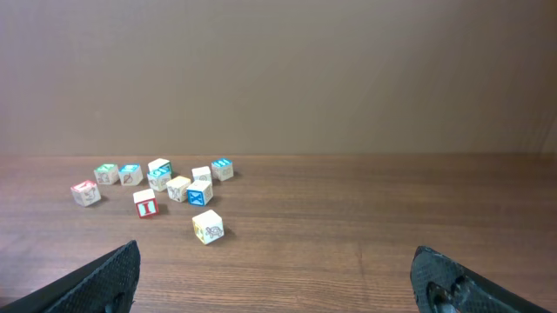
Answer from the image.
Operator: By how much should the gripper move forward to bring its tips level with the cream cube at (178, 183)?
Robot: 33.7 centimetres
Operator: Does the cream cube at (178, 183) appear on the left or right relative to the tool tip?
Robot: left
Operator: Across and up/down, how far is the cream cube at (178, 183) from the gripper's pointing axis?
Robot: left 16.5 centimetres, then down 16.8 centimetres
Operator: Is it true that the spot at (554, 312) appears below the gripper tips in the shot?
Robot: yes
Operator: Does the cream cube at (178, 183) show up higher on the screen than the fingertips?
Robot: yes
